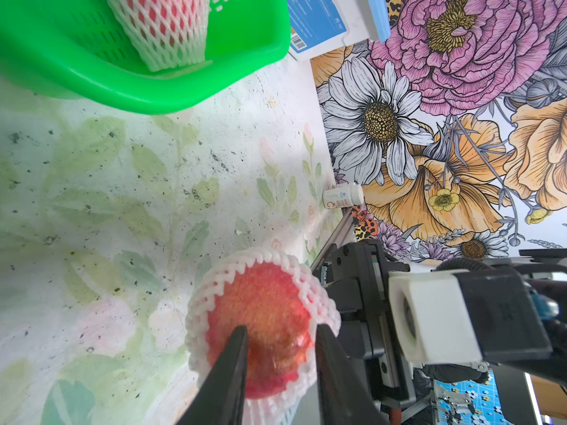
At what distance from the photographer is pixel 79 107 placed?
0.539 ft

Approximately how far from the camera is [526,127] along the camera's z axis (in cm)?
50.5

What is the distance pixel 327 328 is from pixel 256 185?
25.7 cm

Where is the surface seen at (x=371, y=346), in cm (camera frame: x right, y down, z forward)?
(5.6, 8.0, 15.5)

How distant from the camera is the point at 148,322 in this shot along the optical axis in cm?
18.8

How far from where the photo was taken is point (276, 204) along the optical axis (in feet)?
1.221

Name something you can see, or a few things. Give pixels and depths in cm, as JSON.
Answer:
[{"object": "exposed apple", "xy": [264, 316], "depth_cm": 10.5}]

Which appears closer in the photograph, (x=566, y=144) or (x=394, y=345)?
(x=394, y=345)

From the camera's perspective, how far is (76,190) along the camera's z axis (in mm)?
158

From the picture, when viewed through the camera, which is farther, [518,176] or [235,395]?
[518,176]

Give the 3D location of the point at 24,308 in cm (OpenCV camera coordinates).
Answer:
(-14.2, 5.0, 13.3)

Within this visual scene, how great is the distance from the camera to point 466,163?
573 millimetres

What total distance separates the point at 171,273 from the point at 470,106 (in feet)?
2.219

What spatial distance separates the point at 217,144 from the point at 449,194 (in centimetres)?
60.5

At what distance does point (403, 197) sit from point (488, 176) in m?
0.189

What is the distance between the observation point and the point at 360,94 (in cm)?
62.7

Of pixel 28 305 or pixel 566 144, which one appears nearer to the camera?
pixel 28 305

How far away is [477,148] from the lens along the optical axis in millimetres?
554
